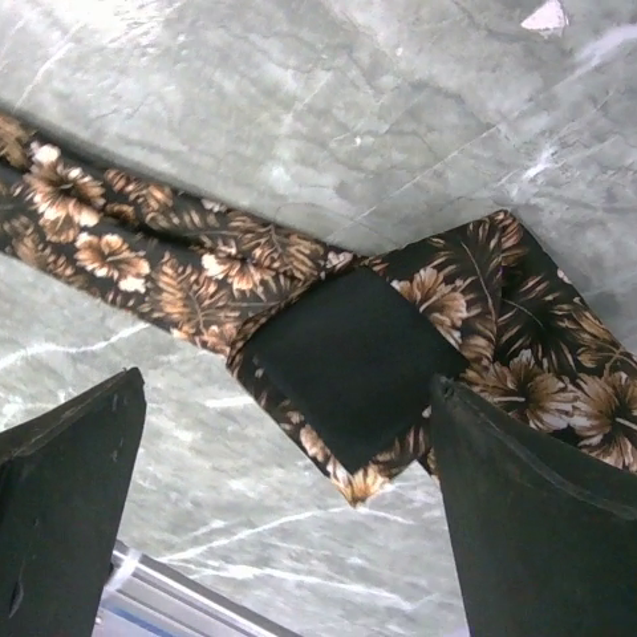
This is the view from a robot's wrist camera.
Question: Left of the end effector or right of it, where's the fabric @ (183, 259)?
Answer: left

Question: Looking at this photo, what's the depth of the fabric @ (183, 259)? Answer in cm. Leave out the unit.
Answer: 18.9

